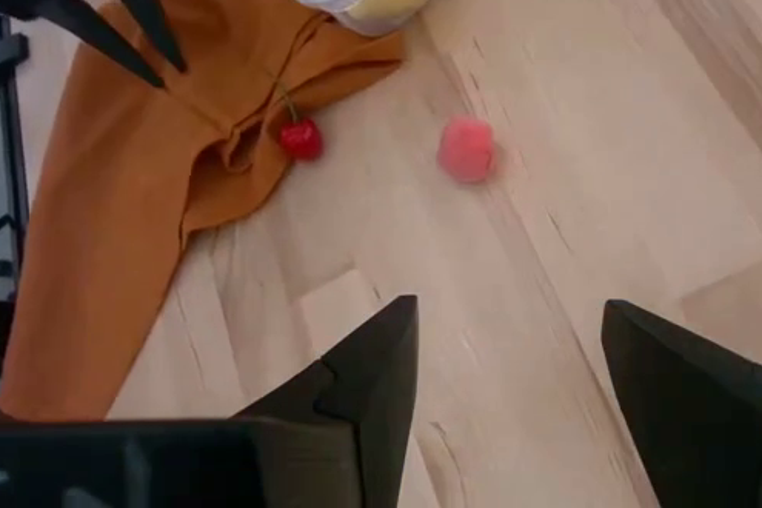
On a round trip from its current spot to the red cherry at pixel (300, 140) and back, does the gripper's outbound leg head left in the camera view?
A. yes B. no

A. yes

If the red cherry at pixel (300, 140) is dragged toward the small pink ball at pixel (468, 150), which side of the red cherry at pixel (300, 140) leads, left or right?
A. left B. right

B. right

